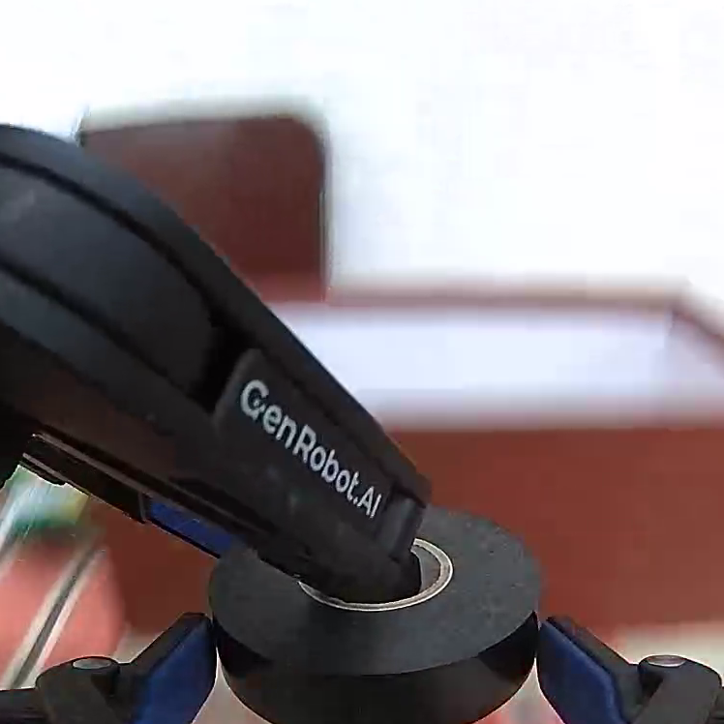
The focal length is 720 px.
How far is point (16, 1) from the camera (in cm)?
51.7
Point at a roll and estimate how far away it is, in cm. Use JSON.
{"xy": [380, 648], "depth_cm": 11.4}
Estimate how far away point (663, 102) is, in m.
0.548
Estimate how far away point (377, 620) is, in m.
0.120
